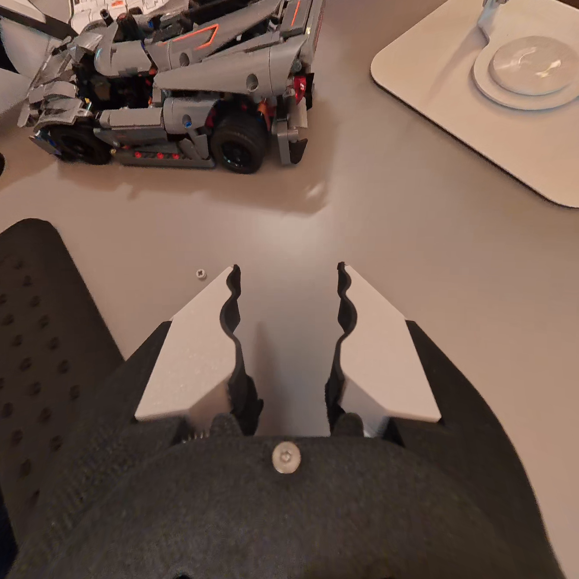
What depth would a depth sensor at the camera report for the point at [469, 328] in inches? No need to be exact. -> 6
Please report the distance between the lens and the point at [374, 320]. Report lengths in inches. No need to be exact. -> 4
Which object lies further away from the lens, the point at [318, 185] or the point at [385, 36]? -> point at [385, 36]
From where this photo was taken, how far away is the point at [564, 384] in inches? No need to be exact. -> 6
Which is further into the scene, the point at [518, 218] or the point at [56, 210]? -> point at [56, 210]
